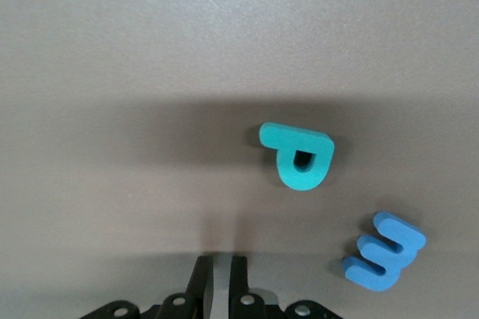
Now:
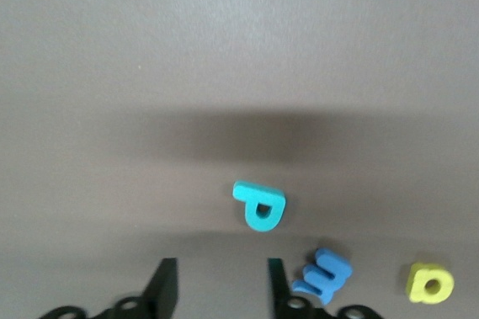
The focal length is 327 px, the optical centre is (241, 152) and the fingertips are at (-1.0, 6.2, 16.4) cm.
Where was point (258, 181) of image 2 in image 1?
[295, 122]
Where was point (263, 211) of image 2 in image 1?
[304, 162]
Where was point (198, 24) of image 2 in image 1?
out of view
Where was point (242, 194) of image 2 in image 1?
[272, 139]
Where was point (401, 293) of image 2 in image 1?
out of view
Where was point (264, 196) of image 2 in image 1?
[304, 140]
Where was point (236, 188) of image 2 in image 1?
[263, 131]
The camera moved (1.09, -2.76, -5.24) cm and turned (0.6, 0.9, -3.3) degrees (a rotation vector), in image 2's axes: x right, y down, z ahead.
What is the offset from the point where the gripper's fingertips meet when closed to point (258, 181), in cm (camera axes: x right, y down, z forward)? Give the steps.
Match in image 1: (295, 122)
Lens distortion: small
Without the rotation = (295, 122) rotated by (-0.6, -0.9, 3.3) degrees = (291, 129)
Parallax in y = 129 − 181 = -52 px
Pixels from centre = 129 − 152 = -23 px
Depth = (focal length × move down − pixels from centre × move ahead) ÷ parallax = (327 × (-2.76) − (-23) × (-5.24)) ÷ (-52) = (-902.52 − 120.52) ÷ (-52) = -1023.04 ÷ (-52) = 19.7 cm
Right of the camera = (x − centre x) × depth ÷ focal length = (258 − 241) × 19.7 ÷ 327 = 1.0 cm
Down from the camera = (y − centre y) × depth ÷ focal length = (181 − 152) × 19.7 ÷ 327 = 1.7 cm
Offset = (right, down, depth) − fingertips = (1.0, 1.7, 19.7) − (-1.0, 6.2, 16.4) = (2.0, -4.5, 3.3) cm
Between the fingers? no
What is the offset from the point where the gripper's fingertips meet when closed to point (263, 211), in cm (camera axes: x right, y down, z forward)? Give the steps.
Match in image 1: (304, 162)
Lens distortion: small
Without the rotation = (304, 162) rotated by (-0.6, -0.9, 3.3) degrees = (298, 169)
Parallax in y = 169 − 211 = -42 px
Pixels from centre = 169 − 152 = 17 px
Depth = (focal length × move down − pixels from centre × move ahead) ÷ parallax = (327 × (-2.76) − 17 × (-5.24)) ÷ (-42) = (-902.52 − (-89.08)) ÷ (-42) = -813.44 ÷ (-42) = 19.4 cm
Right of the camera = (x − centre x) × depth ÷ focal length = (263 − 241) × 19.4 ÷ 327 = 1.3 cm
Down from the camera = (y − centre y) × depth ÷ focal length = (211 − 152) × 19.4 ÷ 327 = 3.5 cm
Offset = (right, down, depth) − fingertips = (1.3, 3.5, 19.4) − (-1.0, 6.2, 16.4) = (2.3, -2.7, 3.0) cm
Between the fingers? no
